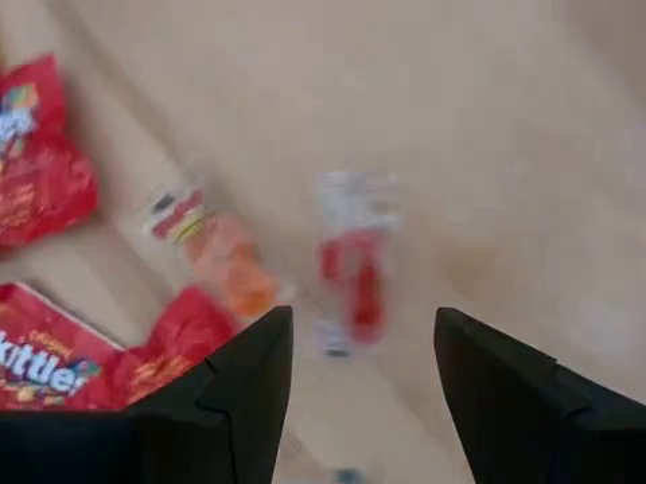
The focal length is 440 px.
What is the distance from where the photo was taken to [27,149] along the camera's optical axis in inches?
6.97

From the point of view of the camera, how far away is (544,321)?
170 mm

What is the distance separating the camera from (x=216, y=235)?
180 millimetres

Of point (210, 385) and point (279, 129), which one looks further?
point (279, 129)

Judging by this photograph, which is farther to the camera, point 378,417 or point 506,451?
point 378,417

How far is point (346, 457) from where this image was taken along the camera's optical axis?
18.6cm

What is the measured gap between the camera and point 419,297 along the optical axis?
0.577 ft

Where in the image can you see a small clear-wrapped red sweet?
(351, 274)

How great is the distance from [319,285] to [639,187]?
12.7 centimetres

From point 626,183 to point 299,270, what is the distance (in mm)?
130

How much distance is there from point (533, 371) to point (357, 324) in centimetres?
11.3

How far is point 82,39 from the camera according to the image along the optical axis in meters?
0.185

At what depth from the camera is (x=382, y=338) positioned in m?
0.179

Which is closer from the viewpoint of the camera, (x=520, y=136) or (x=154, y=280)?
(x=520, y=136)

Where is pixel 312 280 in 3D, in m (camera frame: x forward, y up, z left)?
(0.181, -0.016, 0.004)

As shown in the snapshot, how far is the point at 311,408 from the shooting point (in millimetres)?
186

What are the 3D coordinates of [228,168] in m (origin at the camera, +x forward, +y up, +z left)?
(0.182, 0.030, 0.040)
